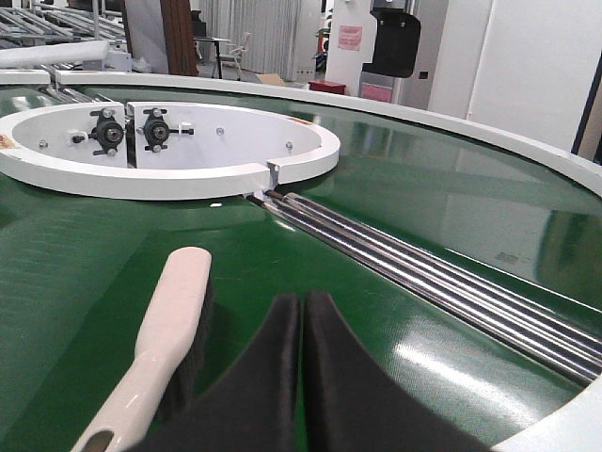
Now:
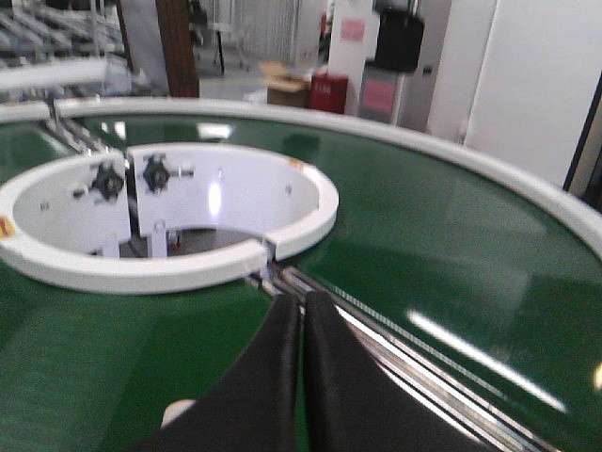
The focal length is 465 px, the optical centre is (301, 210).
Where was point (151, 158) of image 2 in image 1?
[152, 112]
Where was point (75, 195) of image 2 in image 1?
[75, 140]
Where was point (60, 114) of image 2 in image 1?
[60, 81]
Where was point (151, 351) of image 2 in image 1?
[152, 241]
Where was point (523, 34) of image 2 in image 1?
[518, 39]
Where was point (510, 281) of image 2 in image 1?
[514, 211]
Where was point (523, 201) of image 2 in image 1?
[524, 160]
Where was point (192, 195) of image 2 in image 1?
[191, 156]
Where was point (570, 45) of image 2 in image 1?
[564, 49]
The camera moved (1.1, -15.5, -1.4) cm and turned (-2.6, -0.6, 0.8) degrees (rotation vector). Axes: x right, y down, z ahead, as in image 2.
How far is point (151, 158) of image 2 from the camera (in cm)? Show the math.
In image 1: (152, 112)
Lens distortion: small
Without the rotation = (152, 112) rotated by (2.6, 0.6, -0.8) degrees = (154, 92)
Shift in y = 92 - 158 = -66 px
Pixels from centre = 92 - 210 = -118 px
Depth = (focal length × move down - pixels from centre × move ahead) / shift = (465 × (-15.5) - (-118) × (-1.4)) / (-66) = (-7207.5 - 165.2) / (-66) = -7372.7 / (-66) = 111.7 cm
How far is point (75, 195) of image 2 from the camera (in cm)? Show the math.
In image 1: (75, 140)
Lens distortion: small
Without the rotation = (75, 140) rotated by (2.6, 0.6, -0.8) degrees = (78, 122)
Shift in y = 122 - 195 = -73 px
Pixels from centre = 122 - 210 = -88 px
Depth = (focal length × move down - pixels from centre × move ahead) / shift = (465 × (-15.5) - (-88) × (-1.4)) / (-73) = (-7207.5 - 123.2) / (-73) = -7330.7 / (-73) = 100.4 cm
